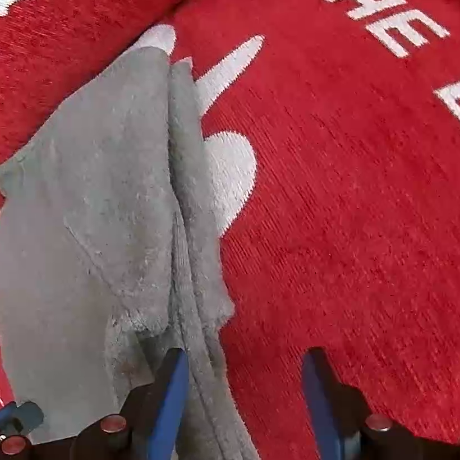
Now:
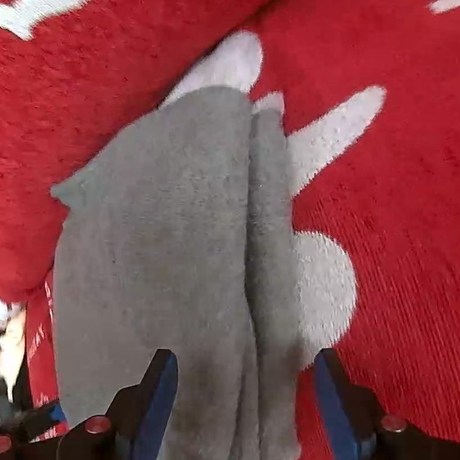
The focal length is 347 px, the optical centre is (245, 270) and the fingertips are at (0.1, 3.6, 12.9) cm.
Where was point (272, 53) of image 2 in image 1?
[183, 32]
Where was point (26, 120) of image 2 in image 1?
out of view
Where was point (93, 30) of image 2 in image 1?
[53, 13]
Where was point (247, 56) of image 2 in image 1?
[164, 38]
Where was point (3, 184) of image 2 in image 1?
out of view
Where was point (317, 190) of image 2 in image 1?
[219, 106]
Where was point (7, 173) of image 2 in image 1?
out of view
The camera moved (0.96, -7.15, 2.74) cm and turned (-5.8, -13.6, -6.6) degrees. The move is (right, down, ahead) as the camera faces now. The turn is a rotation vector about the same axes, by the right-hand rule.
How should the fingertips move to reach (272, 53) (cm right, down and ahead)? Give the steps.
In image 1: (183, 32)
Lens distortion: too large to triangulate
Estimated depth ≈ 14.2 cm
Right of the camera ≈ 1.3 cm
Down from the camera ≈ -10.4 cm
Offset = (right, down, depth) − fingertips = (1.3, -10.4, 14.2) − (0.1, 3.6, 12.9) = (1.2, -14.0, 1.3) cm
Between the fingers? no
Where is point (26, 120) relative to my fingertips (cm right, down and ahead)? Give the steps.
In image 1: out of view, so can't triangulate
Estimated depth ≈ 17.4 cm
Right of the camera ≈ -14.0 cm
Down from the camera ≈ -9.6 cm
Offset = (right, down, depth) − fingertips = (-14.0, -9.6, 17.4) − (0.1, 3.6, 12.9) = (-14.1, -13.2, 4.5) cm
Between the fingers? no
